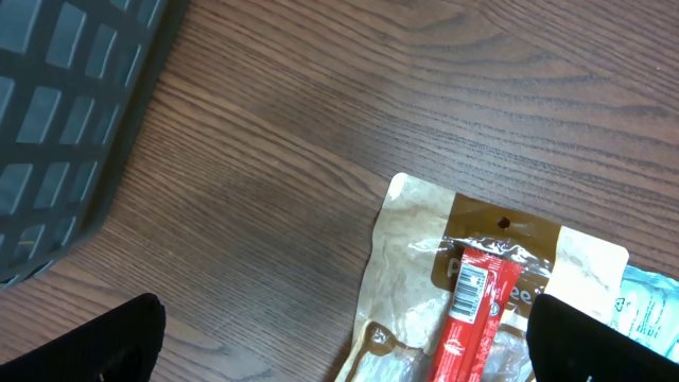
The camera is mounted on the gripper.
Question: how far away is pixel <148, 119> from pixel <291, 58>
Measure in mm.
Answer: The straight-line distance between pixel <291, 58> and pixel <148, 119> is 112 mm.

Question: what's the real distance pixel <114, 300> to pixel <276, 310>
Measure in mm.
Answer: The segment joining pixel <114, 300> and pixel <276, 310> has a length of 125 mm.

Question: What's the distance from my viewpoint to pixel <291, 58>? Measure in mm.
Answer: The distance between the lens and pixel <291, 58> is 237 mm.

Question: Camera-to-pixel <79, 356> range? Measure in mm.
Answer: The camera sees pixel <79, 356> at a depth of 62 mm.

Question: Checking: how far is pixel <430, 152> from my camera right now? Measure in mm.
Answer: Measured from the camera, pixel <430, 152> is 235 mm away.

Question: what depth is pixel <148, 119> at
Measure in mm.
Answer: The estimated depth of pixel <148, 119> from the camera is 246 mm.

